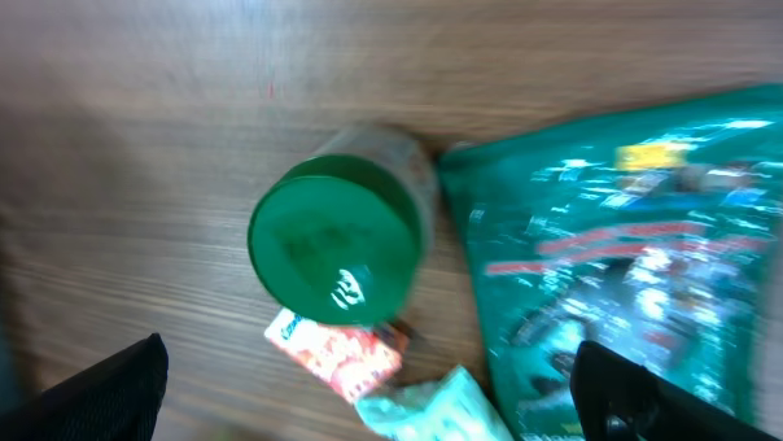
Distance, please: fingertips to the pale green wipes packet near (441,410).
0.171 m.
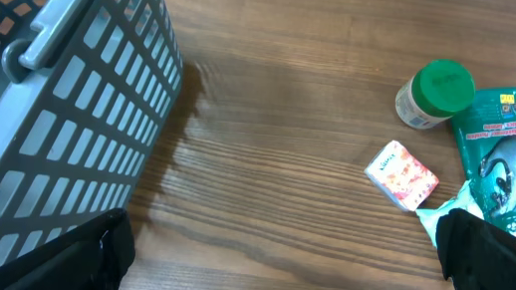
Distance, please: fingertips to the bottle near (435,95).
0.323 m.
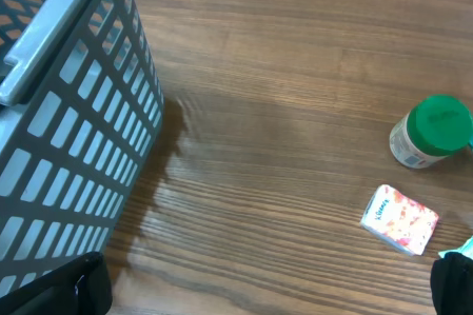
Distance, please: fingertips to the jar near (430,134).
0.325 m.
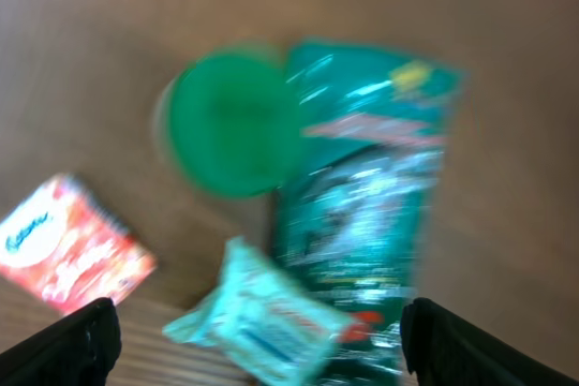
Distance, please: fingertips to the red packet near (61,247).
0.140 m.
